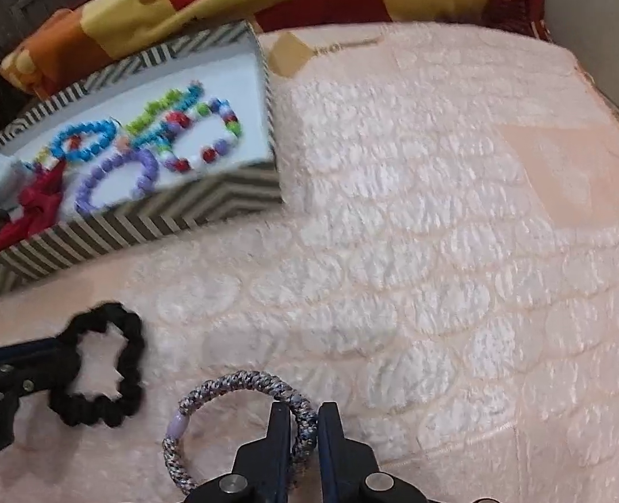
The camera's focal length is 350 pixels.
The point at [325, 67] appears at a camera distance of twenty-nine centimetres.
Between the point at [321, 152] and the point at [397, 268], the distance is nine centimetres.
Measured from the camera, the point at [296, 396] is twelve centimetres away.
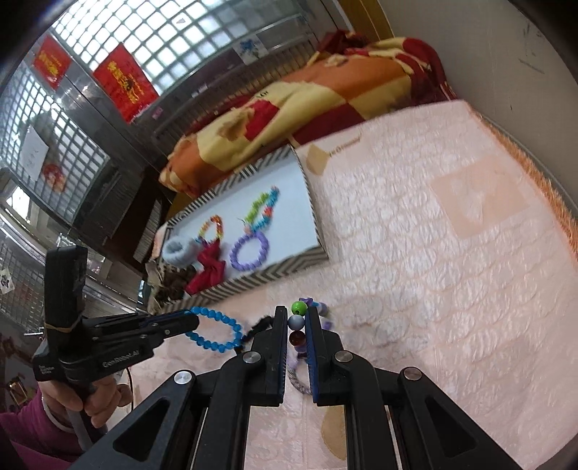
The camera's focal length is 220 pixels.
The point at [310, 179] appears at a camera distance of thirty-five centimetres.
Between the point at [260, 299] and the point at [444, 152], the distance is thirty-four centimetres.
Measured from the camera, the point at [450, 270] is eighteen centimetres away.
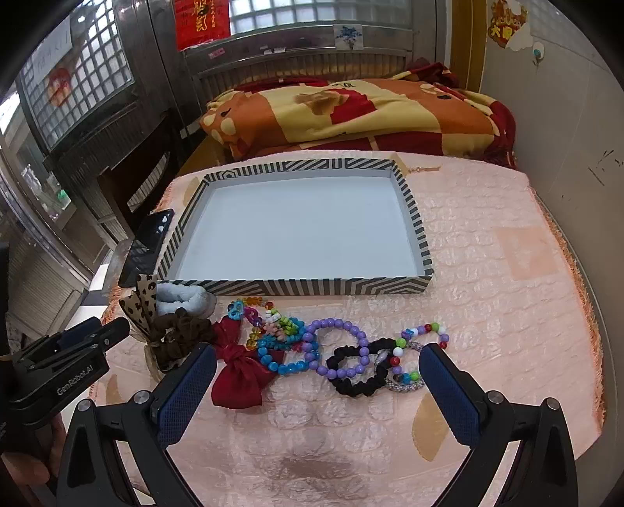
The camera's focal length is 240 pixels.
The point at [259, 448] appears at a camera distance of eighteen centimetres.
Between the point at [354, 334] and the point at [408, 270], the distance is ten centimetres.
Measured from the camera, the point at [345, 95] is thirty-five centimetres away.
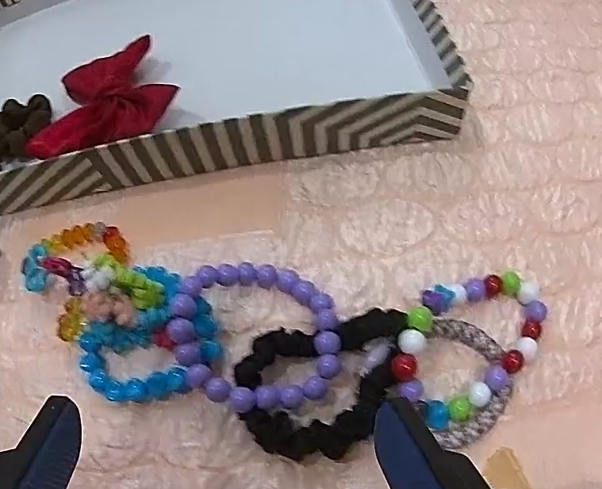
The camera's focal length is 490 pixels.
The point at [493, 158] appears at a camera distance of twenty-three centimetres.
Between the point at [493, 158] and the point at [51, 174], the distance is twenty-two centimetres.
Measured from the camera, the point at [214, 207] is twenty-three centimetres away.
